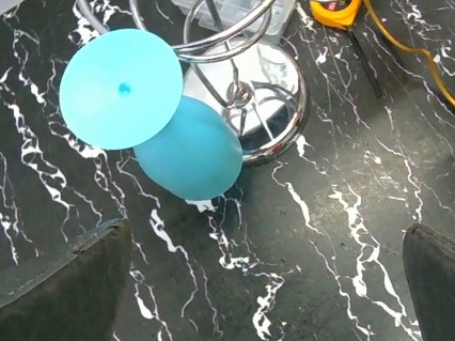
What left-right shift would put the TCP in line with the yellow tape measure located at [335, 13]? Right: 7.2 cm.
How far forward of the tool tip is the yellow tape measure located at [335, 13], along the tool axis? 37.9 cm.
